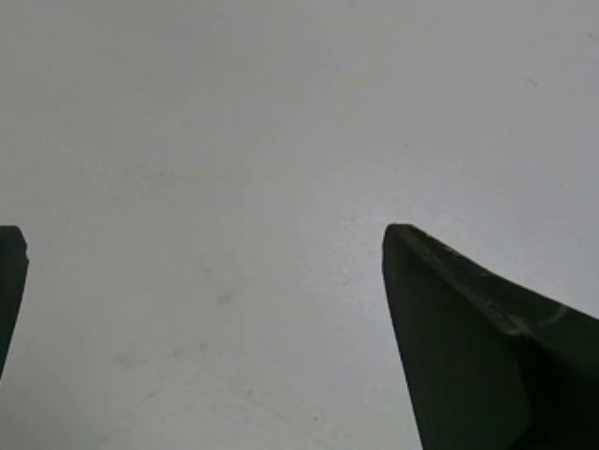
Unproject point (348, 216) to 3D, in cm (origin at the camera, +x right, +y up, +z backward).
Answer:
(3.4, 0.7, -48.9)

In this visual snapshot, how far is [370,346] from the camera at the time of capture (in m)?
0.483

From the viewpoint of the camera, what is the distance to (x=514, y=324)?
0.302 feet

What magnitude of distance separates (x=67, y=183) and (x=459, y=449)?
39.5cm

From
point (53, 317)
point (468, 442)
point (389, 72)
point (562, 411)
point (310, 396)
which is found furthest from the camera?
point (389, 72)

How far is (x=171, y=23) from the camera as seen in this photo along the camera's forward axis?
1.565 ft

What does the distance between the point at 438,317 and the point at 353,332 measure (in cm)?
37.1

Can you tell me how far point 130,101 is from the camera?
466 mm

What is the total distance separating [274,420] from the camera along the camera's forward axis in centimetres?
46.6

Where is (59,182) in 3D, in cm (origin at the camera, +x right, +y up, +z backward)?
(-16.7, 2.9, -45.1)

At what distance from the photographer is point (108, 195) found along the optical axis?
45.7 centimetres

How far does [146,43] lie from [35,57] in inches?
3.17

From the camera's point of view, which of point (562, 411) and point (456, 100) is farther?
point (456, 100)

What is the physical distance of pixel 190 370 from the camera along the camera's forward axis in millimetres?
457

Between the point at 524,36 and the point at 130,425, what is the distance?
409 millimetres

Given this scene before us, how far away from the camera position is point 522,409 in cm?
8.6

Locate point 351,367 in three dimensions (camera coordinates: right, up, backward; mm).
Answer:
(35, -97, -479)

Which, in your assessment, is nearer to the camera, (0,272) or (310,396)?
(0,272)

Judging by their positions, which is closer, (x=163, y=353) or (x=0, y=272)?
(x=0, y=272)

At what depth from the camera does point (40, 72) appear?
1.493 ft

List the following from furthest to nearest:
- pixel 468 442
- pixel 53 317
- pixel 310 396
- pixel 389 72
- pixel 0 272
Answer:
1. pixel 389 72
2. pixel 310 396
3. pixel 53 317
4. pixel 0 272
5. pixel 468 442

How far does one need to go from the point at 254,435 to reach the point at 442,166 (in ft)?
0.765

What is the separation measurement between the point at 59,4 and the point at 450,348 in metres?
0.442
